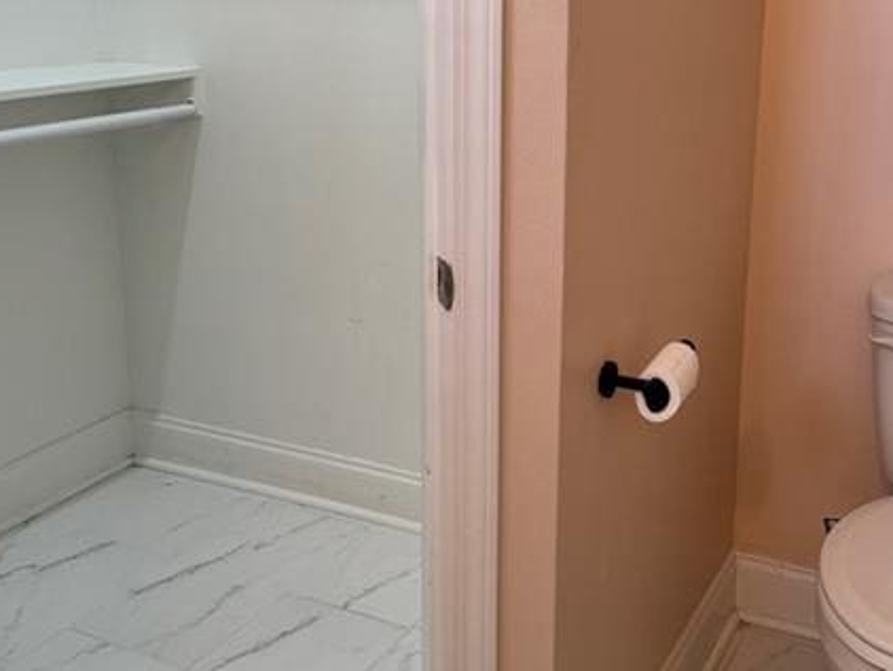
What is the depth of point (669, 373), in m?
1.415
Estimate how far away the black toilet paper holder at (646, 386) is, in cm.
140.9
